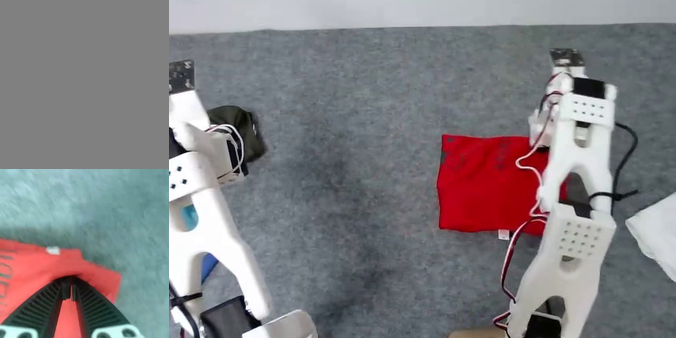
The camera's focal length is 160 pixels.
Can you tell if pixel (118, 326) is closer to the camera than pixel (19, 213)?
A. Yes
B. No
A. Yes
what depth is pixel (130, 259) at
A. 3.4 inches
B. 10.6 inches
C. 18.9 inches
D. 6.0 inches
D. 6.0 inches
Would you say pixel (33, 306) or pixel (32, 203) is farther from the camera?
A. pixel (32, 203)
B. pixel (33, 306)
A. pixel (32, 203)
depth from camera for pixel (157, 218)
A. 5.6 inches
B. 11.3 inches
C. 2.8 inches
A. 5.6 inches
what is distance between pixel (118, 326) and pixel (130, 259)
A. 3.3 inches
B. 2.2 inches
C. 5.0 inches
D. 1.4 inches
A. 3.3 inches
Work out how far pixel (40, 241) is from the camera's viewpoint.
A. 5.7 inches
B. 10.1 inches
A. 5.7 inches
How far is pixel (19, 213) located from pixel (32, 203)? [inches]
0.6 inches
